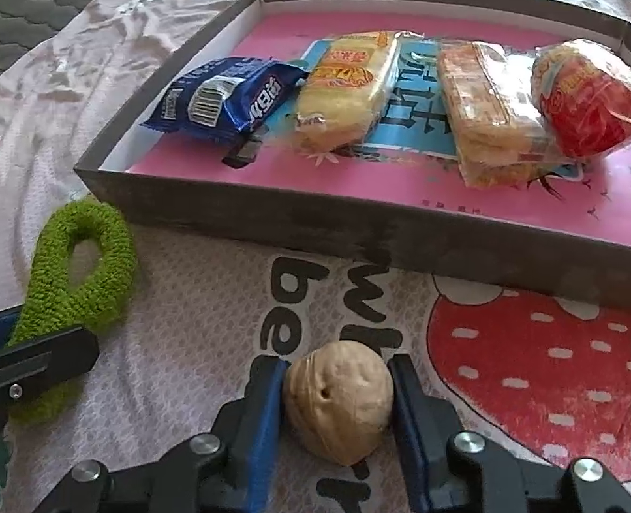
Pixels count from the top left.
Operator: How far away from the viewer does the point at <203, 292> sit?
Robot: about 152 mm
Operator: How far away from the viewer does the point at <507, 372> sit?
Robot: about 113 mm
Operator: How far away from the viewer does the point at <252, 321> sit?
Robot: about 141 mm
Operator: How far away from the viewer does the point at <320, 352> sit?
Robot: about 107 mm
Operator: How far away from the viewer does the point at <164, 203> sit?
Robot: about 159 mm
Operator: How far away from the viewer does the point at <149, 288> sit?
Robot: about 158 mm
